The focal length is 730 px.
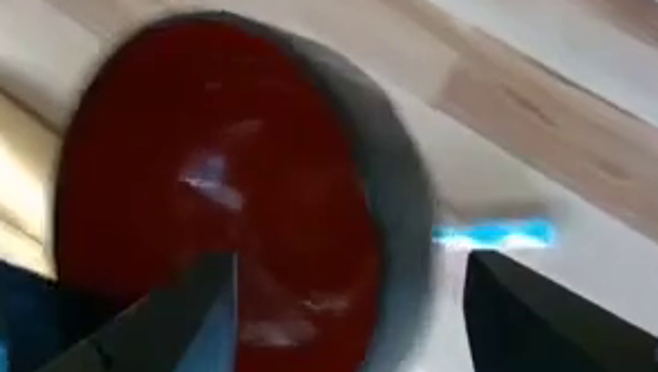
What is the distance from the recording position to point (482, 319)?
0.101 meters

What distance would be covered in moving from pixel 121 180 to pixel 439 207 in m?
0.196

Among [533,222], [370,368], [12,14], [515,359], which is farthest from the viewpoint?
[12,14]

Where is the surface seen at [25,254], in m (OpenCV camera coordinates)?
(-0.211, 0.047, 0.497)

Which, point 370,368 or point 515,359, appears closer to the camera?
point 515,359

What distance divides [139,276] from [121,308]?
10mm

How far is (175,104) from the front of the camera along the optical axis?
0.634 feet

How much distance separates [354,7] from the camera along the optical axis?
0.349 m

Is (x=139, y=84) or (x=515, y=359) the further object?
(x=139, y=84)

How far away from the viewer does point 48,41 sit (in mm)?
459

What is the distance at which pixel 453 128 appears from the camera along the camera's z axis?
0.345 meters

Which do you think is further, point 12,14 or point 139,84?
point 12,14

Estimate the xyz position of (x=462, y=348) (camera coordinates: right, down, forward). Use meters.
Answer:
(0.069, 0.085, 0.385)

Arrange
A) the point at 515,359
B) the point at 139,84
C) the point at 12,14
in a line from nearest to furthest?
the point at 515,359
the point at 139,84
the point at 12,14

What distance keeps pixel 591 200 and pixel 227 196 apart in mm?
190

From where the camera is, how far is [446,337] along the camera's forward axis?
1.269 feet

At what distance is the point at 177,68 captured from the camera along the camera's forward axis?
0.185 metres

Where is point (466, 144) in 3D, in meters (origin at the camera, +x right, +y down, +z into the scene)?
(0.064, -0.020, 0.345)

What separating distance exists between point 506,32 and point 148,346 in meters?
0.276

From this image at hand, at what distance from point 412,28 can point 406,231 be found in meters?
0.200

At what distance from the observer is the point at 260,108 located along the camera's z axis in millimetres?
188

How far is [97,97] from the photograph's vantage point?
0.629 ft

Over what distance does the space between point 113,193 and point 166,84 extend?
37 millimetres
